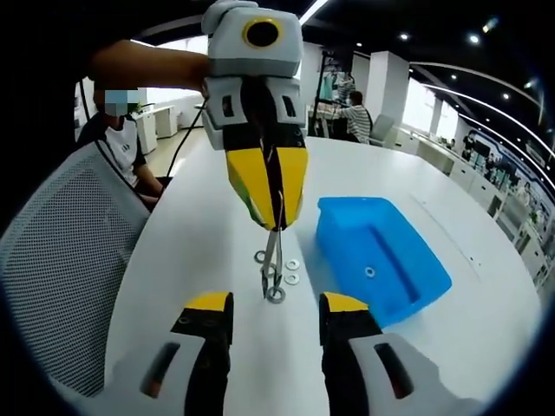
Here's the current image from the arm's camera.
Comparing the spot at x=342, y=307 with the spot at x=330, y=124, the object at greater depth is the spot at x=330, y=124.
The estimated depth of the spot at x=290, y=171 from the camera is 104 mm.
Seen from the camera, the spot at x=310, y=155 lies at a depth of 521 mm.
The spot at x=327, y=110 lies at roughly 1897 mm from the camera.
For the spot at x=281, y=91 versus the spot at x=341, y=133, closer to the camera is the spot at x=281, y=91.
